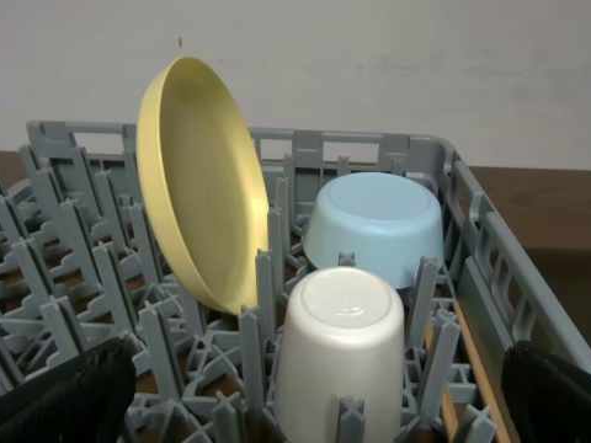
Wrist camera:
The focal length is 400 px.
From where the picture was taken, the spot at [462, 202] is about 33.9 cm away.
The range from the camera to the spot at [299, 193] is 46.1 cm.
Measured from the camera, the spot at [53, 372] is 7.7 cm away.
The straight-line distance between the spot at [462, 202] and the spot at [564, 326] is 16.5 cm.
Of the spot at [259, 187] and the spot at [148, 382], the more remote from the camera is the spot at [259, 187].
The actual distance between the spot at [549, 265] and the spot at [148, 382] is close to 37.5 cm.
